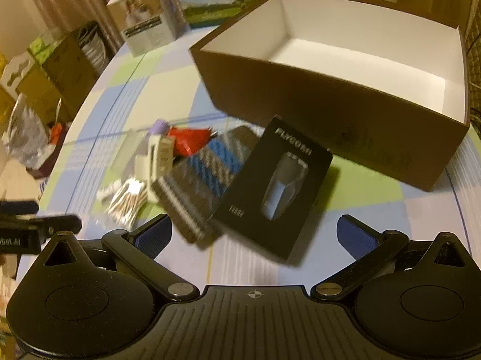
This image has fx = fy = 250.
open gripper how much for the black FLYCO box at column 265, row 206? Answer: 7.4 cm
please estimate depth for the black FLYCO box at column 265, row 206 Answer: 21.5 cm
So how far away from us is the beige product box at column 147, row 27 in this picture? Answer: 54.9 cm
